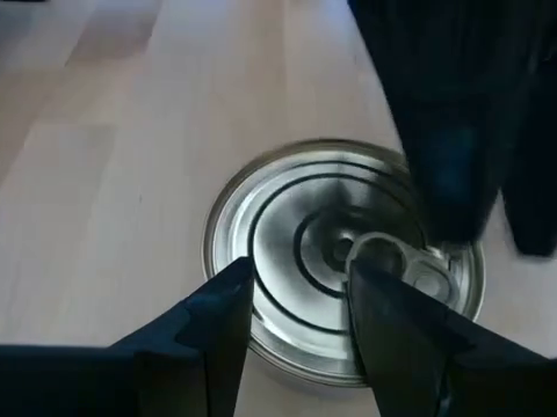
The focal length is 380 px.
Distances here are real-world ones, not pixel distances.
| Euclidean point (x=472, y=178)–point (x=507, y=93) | 2 cm |
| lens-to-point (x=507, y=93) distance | 8 cm |
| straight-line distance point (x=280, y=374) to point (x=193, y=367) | 8 cm |
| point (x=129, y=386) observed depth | 3 cm |
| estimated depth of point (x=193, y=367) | 5 cm |
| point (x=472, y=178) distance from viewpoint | 9 cm |
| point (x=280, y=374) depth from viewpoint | 12 cm |
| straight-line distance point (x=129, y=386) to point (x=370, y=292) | 7 cm |
